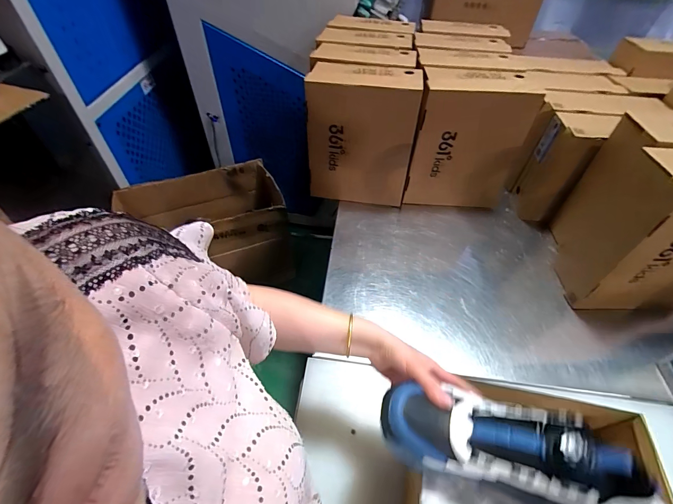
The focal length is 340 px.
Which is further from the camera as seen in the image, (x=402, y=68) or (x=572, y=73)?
(x=572, y=73)

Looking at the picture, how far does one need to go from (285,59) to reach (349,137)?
0.601m

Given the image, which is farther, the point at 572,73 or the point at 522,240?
the point at 572,73

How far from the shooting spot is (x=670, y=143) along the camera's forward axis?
1.948 ft

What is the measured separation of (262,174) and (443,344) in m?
1.031

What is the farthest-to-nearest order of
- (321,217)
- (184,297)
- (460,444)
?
(321,217) → (460,444) → (184,297)

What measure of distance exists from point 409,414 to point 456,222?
1.965 ft

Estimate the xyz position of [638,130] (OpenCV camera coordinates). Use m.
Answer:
(0.570, -0.230, 0.634)

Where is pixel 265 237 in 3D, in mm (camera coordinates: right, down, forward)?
(-278, -55, 1310)

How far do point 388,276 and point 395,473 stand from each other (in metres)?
0.379

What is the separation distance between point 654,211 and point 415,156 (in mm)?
454

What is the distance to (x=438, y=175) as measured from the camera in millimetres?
853

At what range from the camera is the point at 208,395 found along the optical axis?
0.815 ft

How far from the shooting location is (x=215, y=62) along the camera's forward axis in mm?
1248

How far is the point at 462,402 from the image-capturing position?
400mm

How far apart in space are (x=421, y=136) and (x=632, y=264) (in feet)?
1.568

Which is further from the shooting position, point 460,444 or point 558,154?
point 558,154

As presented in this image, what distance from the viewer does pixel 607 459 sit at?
323mm

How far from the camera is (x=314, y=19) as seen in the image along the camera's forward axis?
109.9 cm

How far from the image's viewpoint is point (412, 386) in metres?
0.404

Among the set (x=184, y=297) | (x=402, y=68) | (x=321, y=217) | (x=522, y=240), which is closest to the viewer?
(x=184, y=297)

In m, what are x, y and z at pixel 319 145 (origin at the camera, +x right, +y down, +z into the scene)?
(-0.041, -0.260, 0.817)

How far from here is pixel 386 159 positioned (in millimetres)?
805
